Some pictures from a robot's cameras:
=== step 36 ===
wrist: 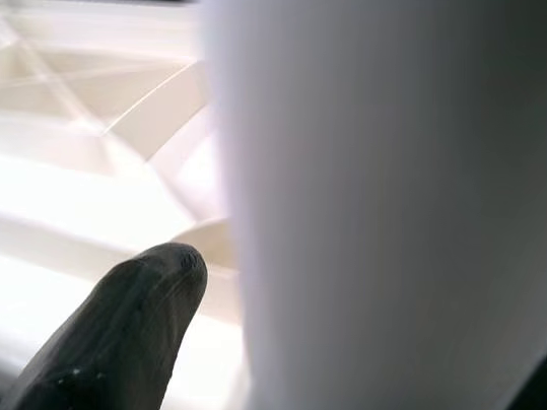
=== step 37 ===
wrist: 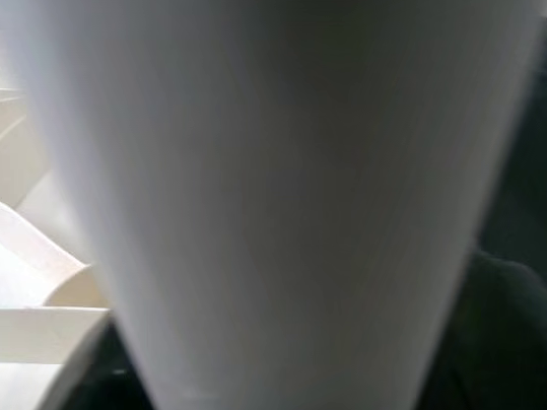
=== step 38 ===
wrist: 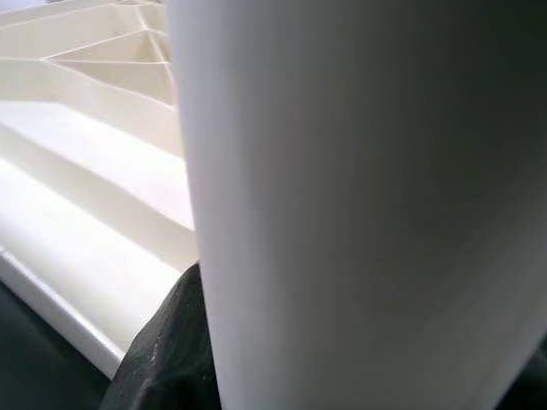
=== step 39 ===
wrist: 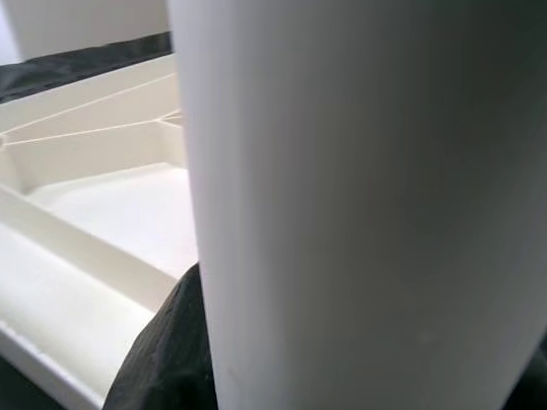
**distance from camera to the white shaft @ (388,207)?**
Around 2.0 in

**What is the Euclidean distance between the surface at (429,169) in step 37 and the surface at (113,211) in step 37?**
Around 1.9 in

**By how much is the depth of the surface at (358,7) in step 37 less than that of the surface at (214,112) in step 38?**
0.8 in

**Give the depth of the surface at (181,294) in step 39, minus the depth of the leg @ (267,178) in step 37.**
0.8 in

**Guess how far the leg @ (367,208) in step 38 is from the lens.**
Around 2.0 in

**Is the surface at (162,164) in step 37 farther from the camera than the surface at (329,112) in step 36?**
No

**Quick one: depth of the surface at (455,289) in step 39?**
Around 2.2 in

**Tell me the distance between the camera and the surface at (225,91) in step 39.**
Around 2.2 in

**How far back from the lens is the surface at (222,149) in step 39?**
Around 2.3 in

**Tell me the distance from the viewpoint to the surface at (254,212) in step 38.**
Around 2.5 in

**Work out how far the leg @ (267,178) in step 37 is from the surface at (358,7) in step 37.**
Around 0.9 in

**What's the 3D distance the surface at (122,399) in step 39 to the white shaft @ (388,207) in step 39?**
Around 1.8 in

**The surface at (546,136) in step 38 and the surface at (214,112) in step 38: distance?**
Around 1.8 in

